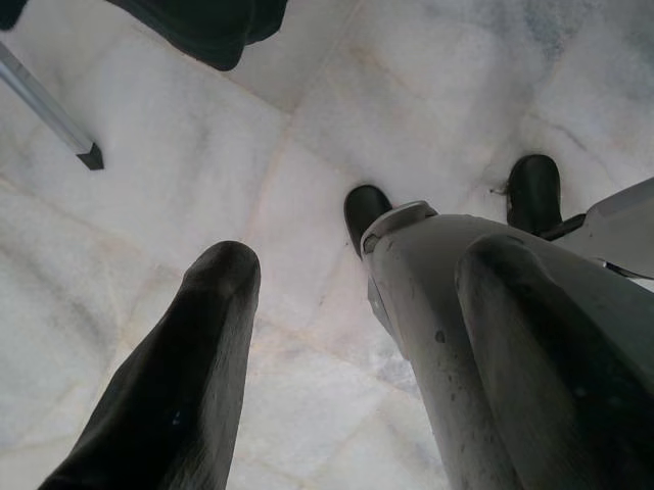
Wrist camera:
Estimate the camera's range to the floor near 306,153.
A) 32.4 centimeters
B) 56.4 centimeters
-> B) 56.4 centimeters
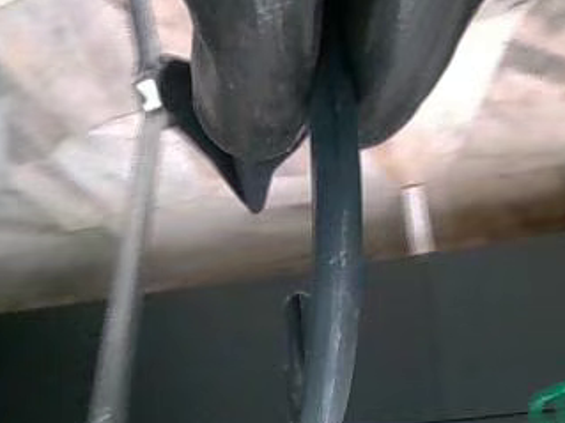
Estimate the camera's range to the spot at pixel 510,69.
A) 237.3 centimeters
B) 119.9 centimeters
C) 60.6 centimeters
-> B) 119.9 centimeters
